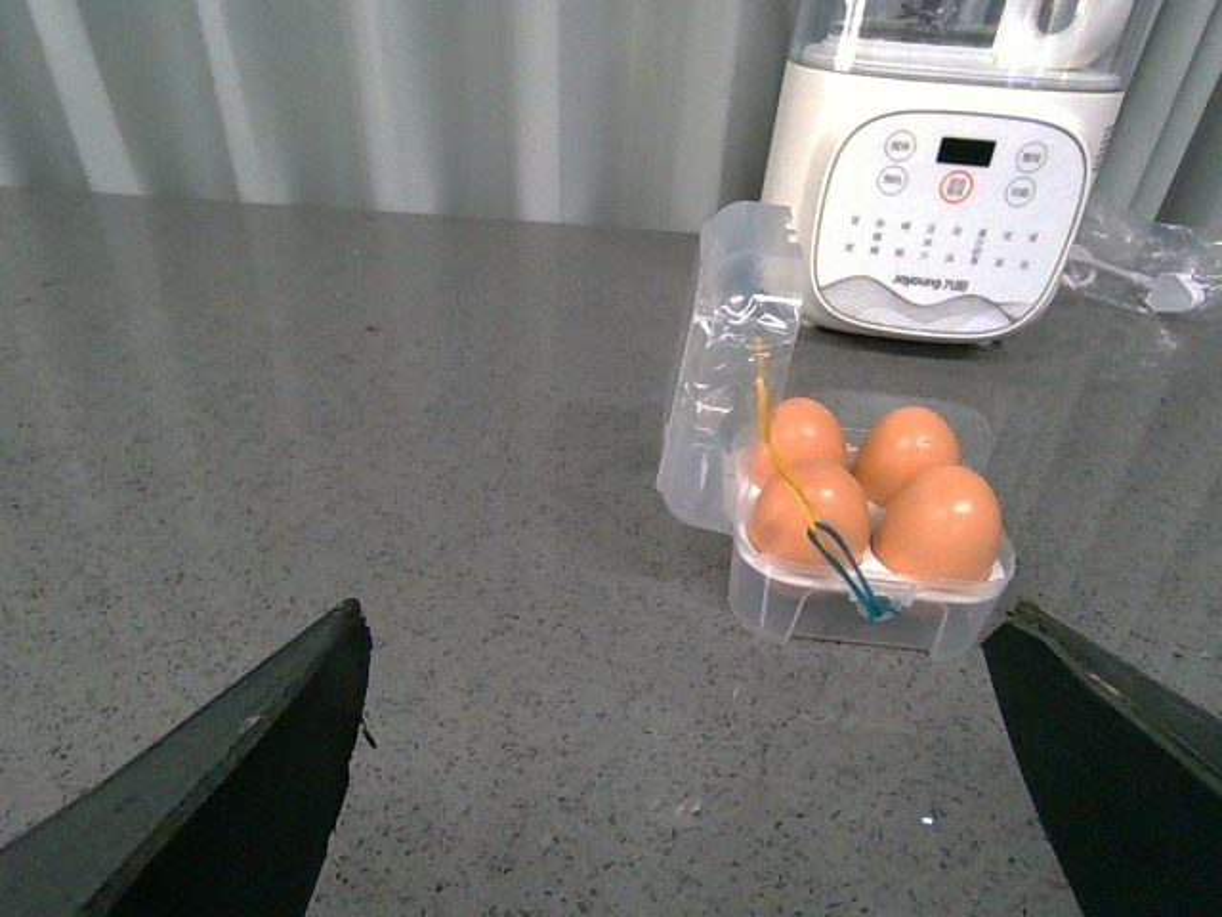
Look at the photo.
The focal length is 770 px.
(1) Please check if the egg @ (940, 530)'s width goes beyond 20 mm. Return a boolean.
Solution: True
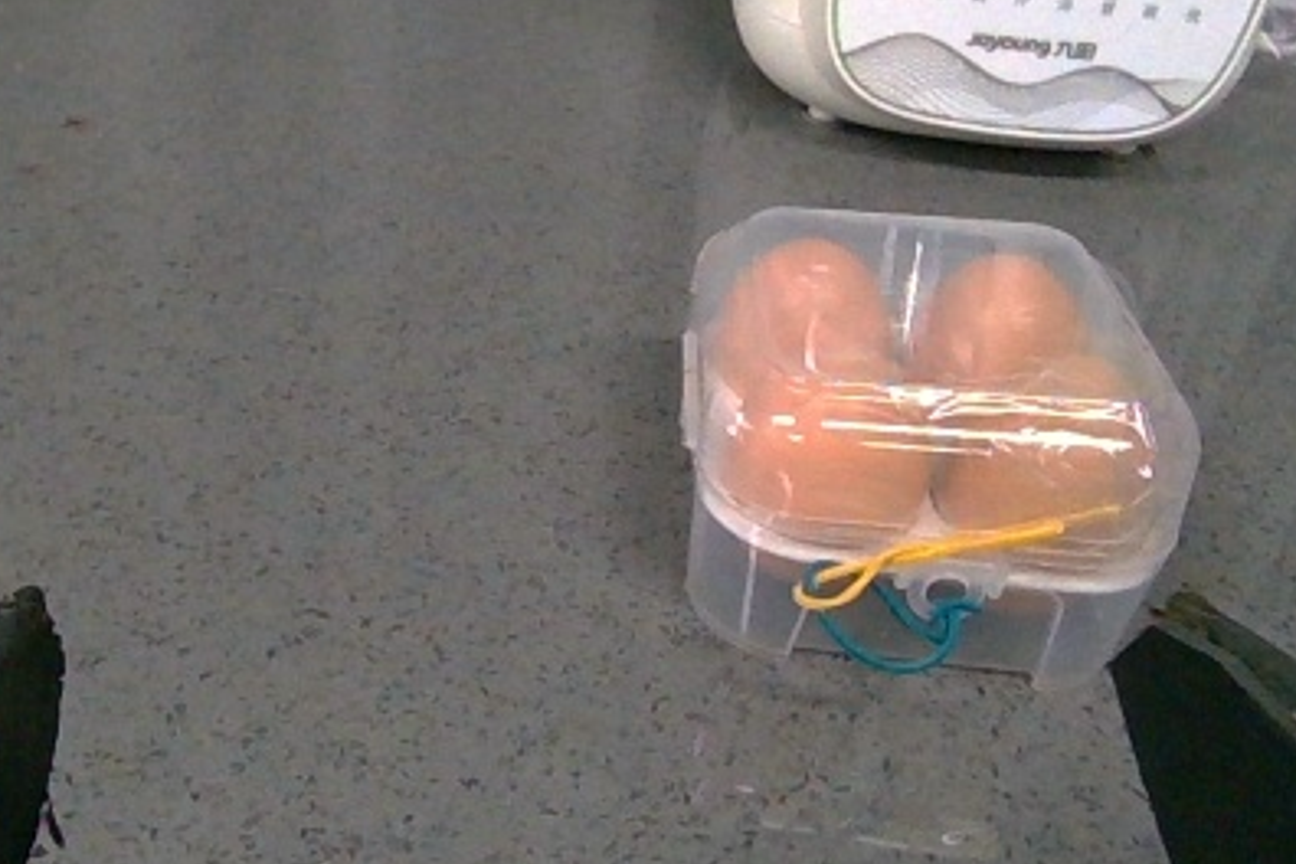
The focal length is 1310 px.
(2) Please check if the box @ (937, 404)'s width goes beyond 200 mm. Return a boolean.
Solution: False
